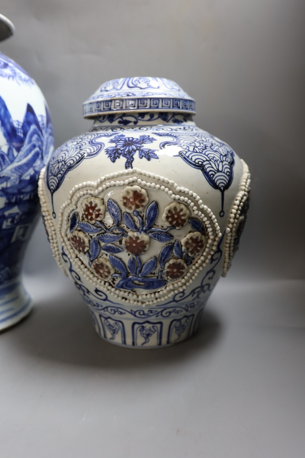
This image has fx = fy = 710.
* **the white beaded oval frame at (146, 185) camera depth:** 91.2 centimeters
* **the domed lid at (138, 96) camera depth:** 98.7 centimeters
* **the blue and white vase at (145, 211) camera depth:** 91.9 centimeters
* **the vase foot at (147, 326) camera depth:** 103.0 centimeters
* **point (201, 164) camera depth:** 94.1 centimeters
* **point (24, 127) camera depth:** 105.3 centimeters
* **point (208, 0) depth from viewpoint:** 124.2 centimeters
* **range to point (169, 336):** 104.7 centimeters
